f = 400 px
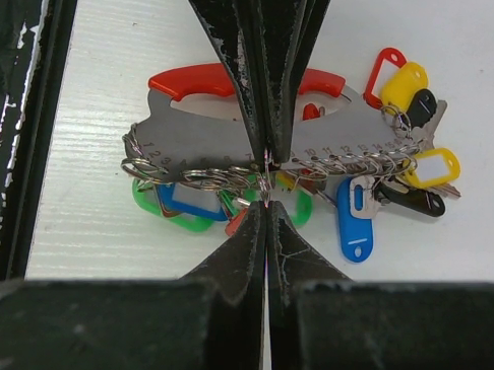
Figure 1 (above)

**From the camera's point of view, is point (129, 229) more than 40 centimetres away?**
no

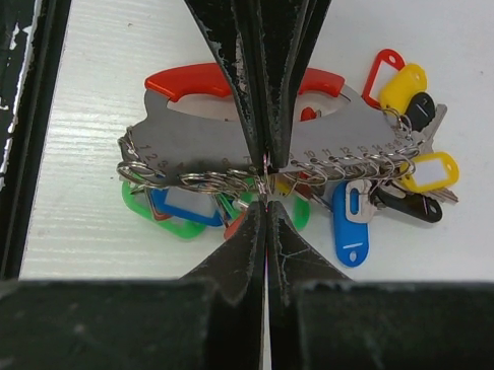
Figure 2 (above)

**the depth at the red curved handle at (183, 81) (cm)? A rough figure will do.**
21 centimetres

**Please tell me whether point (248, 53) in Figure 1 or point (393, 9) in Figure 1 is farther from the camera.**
point (393, 9) in Figure 1

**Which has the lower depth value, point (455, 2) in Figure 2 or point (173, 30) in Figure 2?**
point (173, 30) in Figure 2

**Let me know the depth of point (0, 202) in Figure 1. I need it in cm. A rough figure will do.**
20 centimetres

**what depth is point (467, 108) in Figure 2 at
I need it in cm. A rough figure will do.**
25 centimetres

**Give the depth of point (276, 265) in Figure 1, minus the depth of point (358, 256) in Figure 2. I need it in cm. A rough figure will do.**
-13 centimetres

